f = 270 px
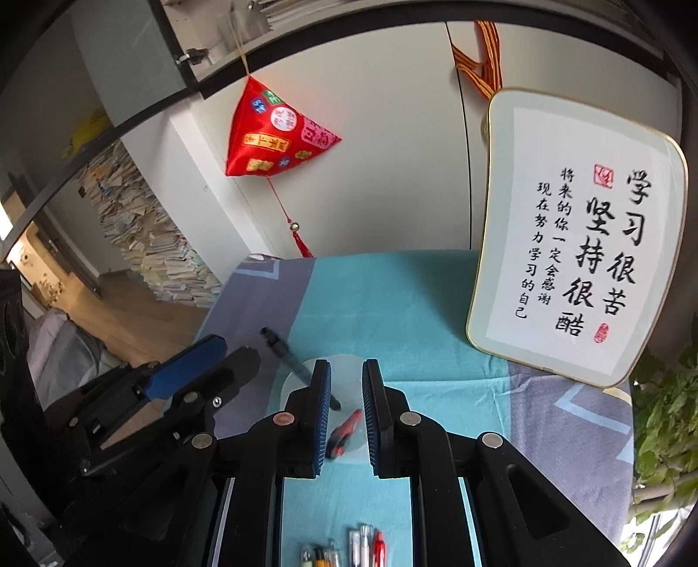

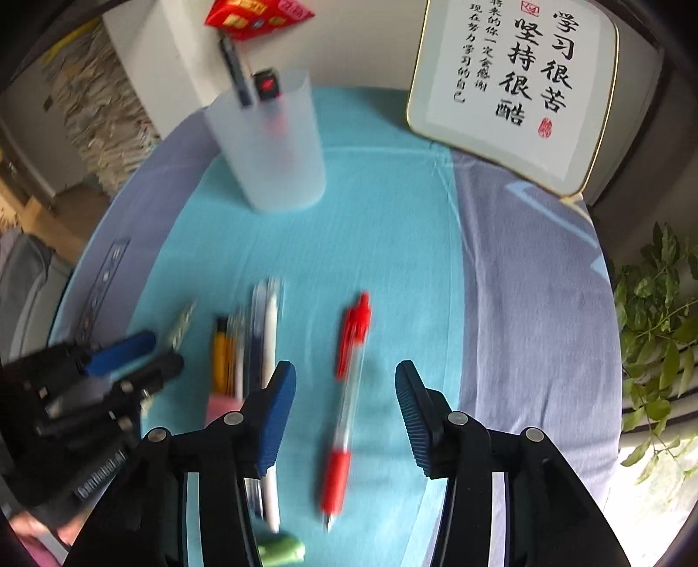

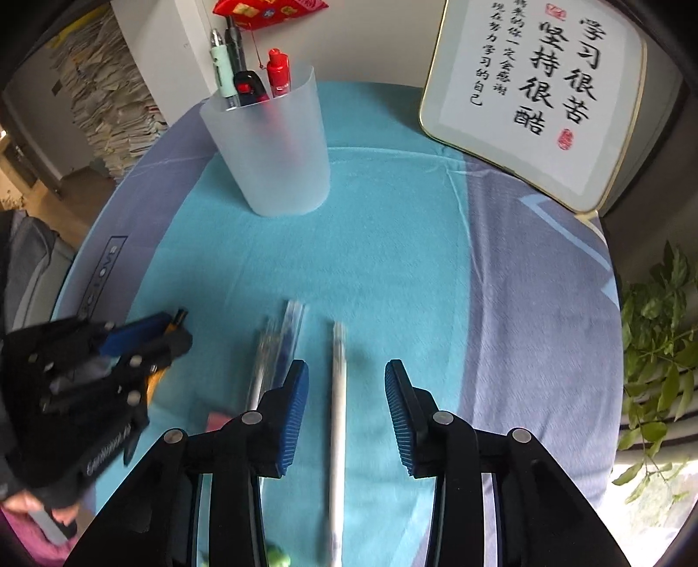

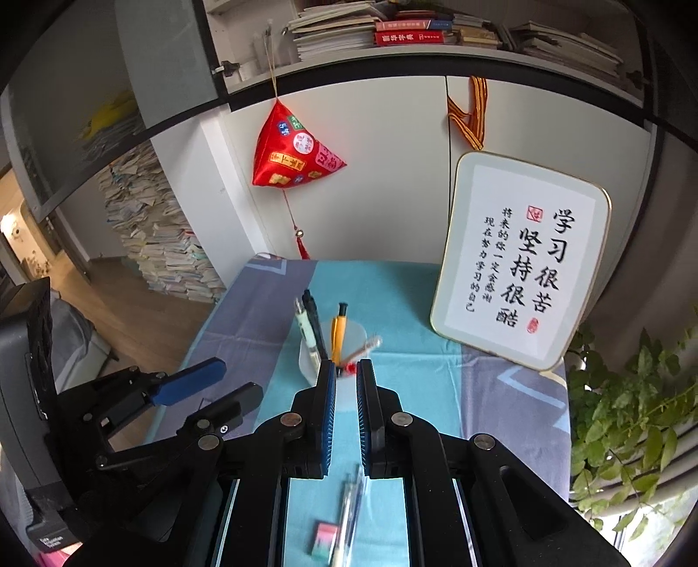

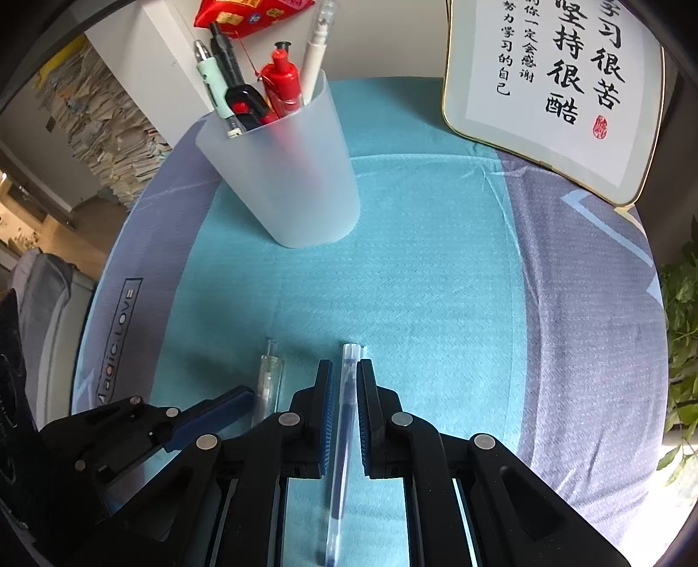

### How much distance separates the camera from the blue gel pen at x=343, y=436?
About 12.8cm from the camera.

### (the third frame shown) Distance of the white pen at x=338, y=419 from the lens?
The white pen at x=338, y=419 sits about 13.2cm away.

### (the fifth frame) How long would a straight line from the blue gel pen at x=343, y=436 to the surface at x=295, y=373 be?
4.5cm

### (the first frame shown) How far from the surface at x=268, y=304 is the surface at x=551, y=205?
About 36.1cm, straight-line.

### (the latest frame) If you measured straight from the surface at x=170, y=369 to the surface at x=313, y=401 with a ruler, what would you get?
Around 14.6cm.

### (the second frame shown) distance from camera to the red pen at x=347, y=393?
I'd estimate 14.1cm.

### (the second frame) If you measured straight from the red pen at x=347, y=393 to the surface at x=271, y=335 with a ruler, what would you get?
About 5.5cm.

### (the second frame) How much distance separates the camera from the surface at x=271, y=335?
It's 15.3cm away.

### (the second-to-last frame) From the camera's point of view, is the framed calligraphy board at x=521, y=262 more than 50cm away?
No.

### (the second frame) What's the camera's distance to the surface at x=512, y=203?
Around 18.7cm.

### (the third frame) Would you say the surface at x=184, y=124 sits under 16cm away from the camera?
No.

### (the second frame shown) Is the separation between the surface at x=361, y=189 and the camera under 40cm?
Yes.

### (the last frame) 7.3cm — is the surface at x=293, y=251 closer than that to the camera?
No.

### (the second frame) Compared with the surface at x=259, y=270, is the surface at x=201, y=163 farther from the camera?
Yes.

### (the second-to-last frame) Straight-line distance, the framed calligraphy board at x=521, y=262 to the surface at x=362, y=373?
It's about 25.5cm.

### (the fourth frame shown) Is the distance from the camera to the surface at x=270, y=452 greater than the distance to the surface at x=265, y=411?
No.

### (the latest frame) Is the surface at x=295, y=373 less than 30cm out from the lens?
Yes.

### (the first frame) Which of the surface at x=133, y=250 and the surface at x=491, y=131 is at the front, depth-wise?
The closer one is the surface at x=491, y=131.

